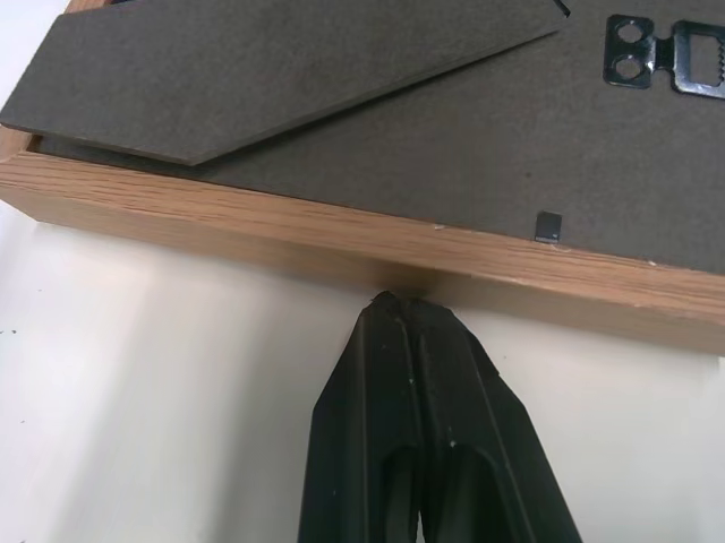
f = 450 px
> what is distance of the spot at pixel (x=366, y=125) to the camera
8.9 centimeters
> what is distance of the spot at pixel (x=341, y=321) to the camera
10.1 centimeters
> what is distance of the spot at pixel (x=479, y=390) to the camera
6.4 centimeters
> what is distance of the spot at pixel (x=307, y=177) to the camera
8.6 centimeters
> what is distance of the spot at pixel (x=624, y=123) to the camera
8.8 centimeters
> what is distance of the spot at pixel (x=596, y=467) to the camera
9.0 centimeters
